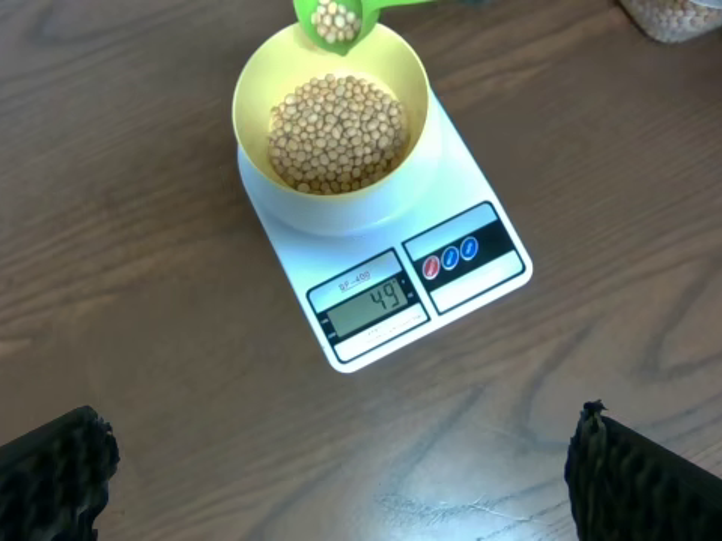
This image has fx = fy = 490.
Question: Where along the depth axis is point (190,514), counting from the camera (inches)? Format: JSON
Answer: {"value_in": 12.7}

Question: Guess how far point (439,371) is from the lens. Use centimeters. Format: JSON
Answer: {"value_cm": 33.4}

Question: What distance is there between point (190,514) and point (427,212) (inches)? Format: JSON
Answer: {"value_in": 10.2}

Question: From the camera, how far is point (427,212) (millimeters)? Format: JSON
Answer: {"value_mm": 333}

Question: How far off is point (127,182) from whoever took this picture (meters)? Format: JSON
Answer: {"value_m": 0.376}

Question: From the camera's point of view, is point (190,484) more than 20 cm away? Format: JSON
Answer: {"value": true}

